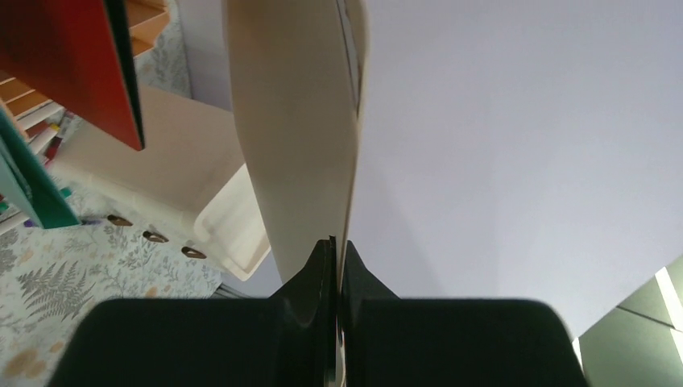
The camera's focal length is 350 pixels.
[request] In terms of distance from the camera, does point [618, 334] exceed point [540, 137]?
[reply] Yep
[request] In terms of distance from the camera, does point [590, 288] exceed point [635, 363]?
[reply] Nope
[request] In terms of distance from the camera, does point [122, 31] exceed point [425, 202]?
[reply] Nope
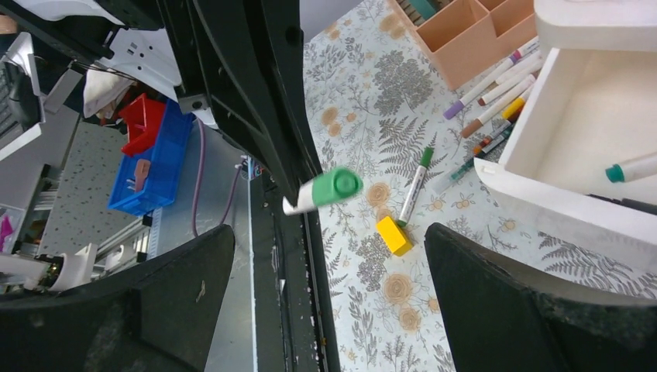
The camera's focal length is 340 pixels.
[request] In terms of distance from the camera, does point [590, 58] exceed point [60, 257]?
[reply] Nope
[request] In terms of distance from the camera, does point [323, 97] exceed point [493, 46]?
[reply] Yep
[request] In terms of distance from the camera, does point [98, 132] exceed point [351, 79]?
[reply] Yep
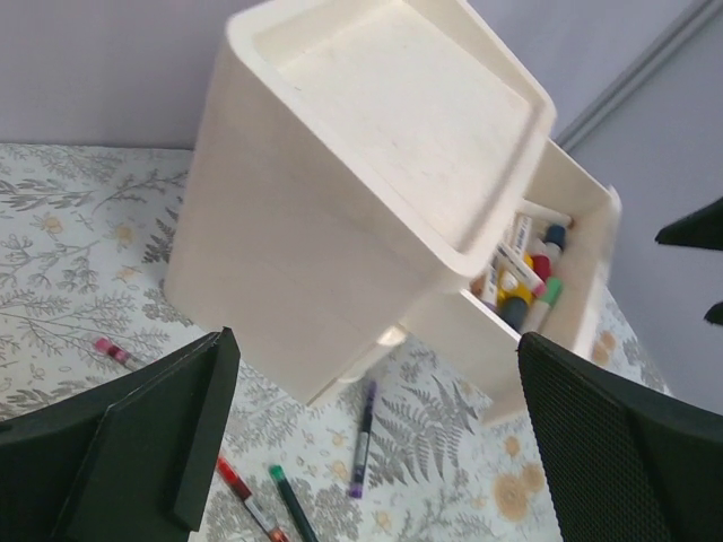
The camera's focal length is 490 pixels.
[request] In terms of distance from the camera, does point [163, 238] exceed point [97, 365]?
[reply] Yep
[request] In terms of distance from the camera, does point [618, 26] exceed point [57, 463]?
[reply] Yep
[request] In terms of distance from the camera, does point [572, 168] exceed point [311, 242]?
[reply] Yep
